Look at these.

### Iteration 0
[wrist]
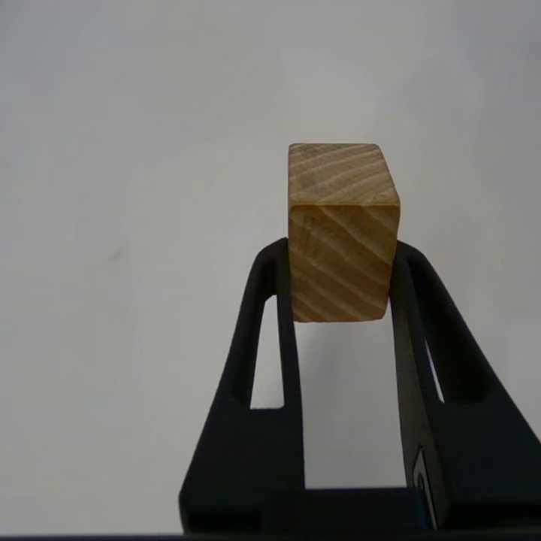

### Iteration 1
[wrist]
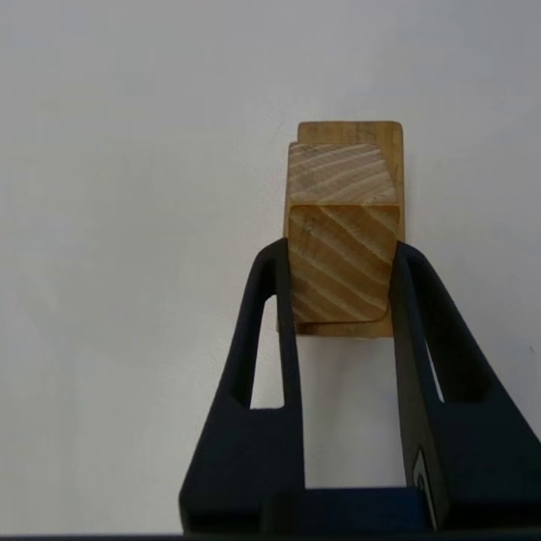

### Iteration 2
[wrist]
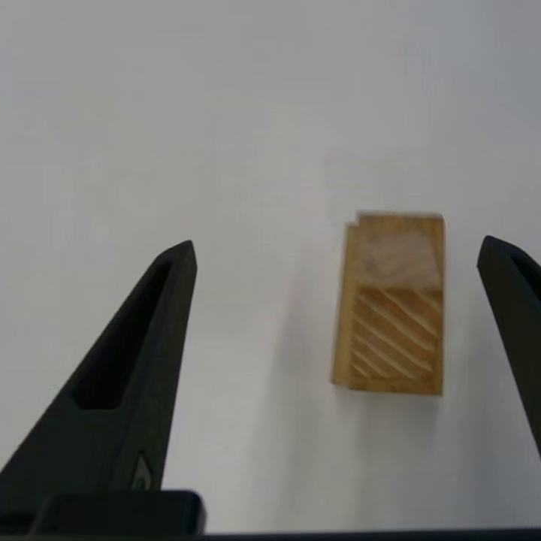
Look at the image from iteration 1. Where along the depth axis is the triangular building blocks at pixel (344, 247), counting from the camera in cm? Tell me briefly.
Maybe 11.6 centimeters.
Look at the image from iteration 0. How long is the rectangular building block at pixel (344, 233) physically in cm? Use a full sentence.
I'd put the rectangular building block at pixel (344, 233) at 4.7 centimeters.
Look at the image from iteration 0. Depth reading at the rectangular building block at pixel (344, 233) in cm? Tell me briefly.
11.4 centimeters or so.
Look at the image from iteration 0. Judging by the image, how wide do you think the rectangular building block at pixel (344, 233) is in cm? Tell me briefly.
I'd say 2.6 centimeters.
